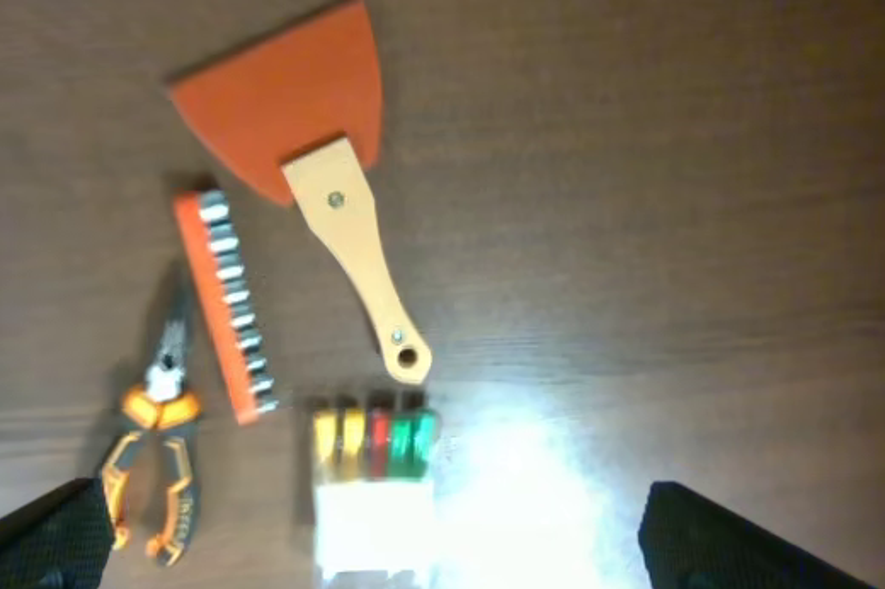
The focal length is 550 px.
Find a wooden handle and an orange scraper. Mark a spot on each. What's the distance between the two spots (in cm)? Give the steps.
Wooden handle: pixel (327, 179), depth: about 26.0 cm
Orange scraper: pixel (281, 104), depth: about 25.5 cm
Offset across the image: about 4.0 cm
Depth offset = 26.0 - 25.5 = 0.5 cm
Distance = sqrt(offset across the image^2 + depth offset^2) = sqrt(4.0^2 + 0.5^2) = 4.0 cm
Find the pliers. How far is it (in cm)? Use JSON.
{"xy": [160, 407], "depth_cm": 28.1}
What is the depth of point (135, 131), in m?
0.261
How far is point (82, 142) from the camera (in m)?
0.260
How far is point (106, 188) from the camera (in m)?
0.266
